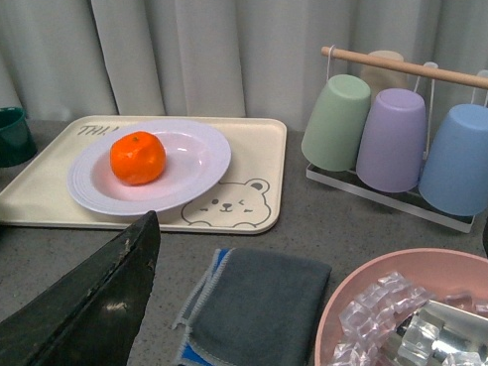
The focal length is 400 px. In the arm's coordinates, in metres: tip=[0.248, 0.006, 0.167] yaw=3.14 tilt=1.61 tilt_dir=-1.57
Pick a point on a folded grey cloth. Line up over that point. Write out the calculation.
Folded grey cloth: pixel (256, 301)
Where the gripper would land: below the picture
Offset right in the picture ≈ -0.040 m
Offset up in the picture ≈ 0.185 m
Picture right, in the arm's axes = (cos(yaw), sin(yaw)) = (cos(3.14), sin(3.14)) = (-1.000, 0.002)
Picture up, in the arm's axes = (-sin(yaw), cos(yaw)) = (-0.002, -1.000)
Move = offset right × picture right + offset up × picture up = -0.040 × (-1.000, 0.002) + 0.185 × (-0.002, -1.000) = (0.040, -0.185) m
New position = tip + move = (0.248, 0.006) + (0.040, -0.185) = (0.288, -0.179) m
Length of the move = √(0.040² + (-0.185)²) = 0.189 m
Lined up already (within 0.02 m)? 0.189 ≥ 0.02, so no
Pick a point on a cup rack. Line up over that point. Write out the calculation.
Cup rack: pixel (390, 62)
Where the gripper would land: below the picture
Offset right in the picture ≈ 0.126 m
Offset up in the picture ≈ 0.410 m
Picture right, in the arm's axes = (cos(yaw), sin(yaw)) = (cos(3.14), sin(3.14)) = (-1.000, 0.002)
Picture up, in the arm's axes = (-sin(yaw), cos(yaw)) = (-0.002, -1.000)
Move = offset right × picture right + offset up × picture up = 0.126 × (-1.000, 0.002) + 0.410 × (-0.002, -1.000) = (-0.127, -0.410) m
New position = tip + move = (0.248, 0.006) + (-0.127, -0.410) = (0.121, -0.404) m
Length of the move = √((-0.127)² + (-0.410)²) = 0.429 m
Lined up already (within 0.02 m)? 0.429 ≥ 0.02, so no
